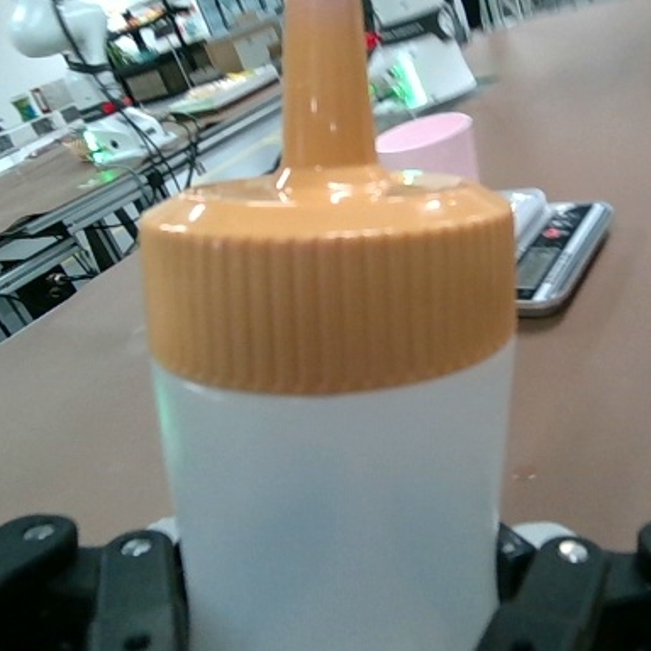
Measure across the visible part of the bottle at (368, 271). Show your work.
Actual span: about 4.8 cm
Endpoints: (141, 271), (514, 271)
Apparent span = 514 - 141 = 373 px
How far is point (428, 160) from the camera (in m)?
0.469
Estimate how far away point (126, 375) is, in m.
0.564
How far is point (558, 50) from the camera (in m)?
1.221
